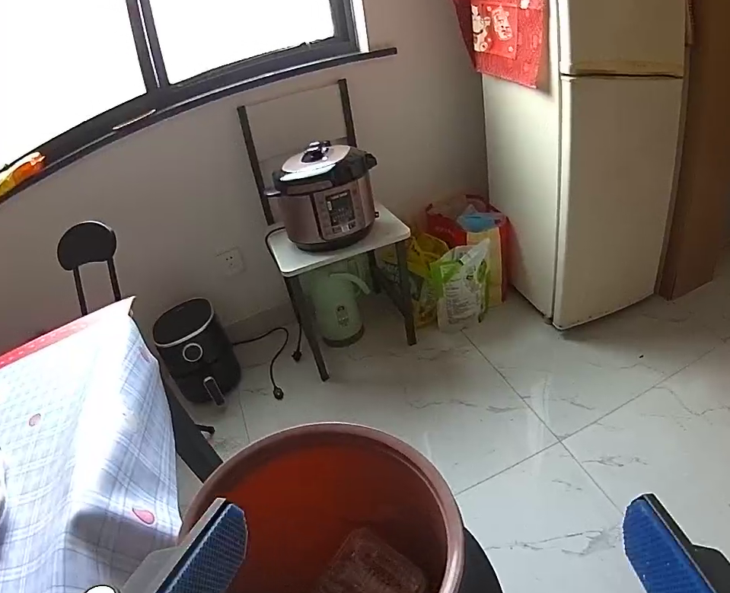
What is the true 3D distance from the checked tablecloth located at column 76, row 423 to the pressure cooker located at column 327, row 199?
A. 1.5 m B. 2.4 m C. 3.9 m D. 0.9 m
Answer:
D
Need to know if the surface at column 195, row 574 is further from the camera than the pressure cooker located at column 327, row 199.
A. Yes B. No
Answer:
B
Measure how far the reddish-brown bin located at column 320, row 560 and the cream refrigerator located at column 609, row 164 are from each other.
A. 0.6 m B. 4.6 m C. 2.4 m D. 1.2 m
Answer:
D
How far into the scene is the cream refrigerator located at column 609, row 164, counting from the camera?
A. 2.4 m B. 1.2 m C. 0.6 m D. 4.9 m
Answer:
B
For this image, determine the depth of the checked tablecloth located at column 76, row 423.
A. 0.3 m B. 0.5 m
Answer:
B
